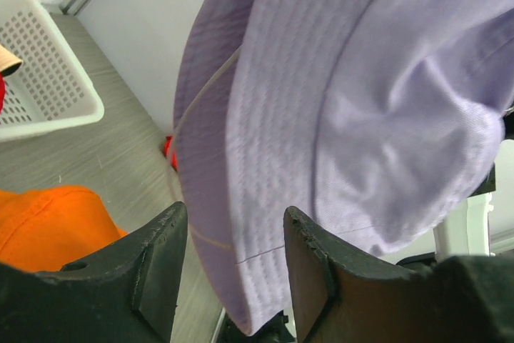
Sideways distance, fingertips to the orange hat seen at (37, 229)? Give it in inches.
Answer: 4.2 inches to the left
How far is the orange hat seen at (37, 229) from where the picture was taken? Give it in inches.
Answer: 6.5 inches
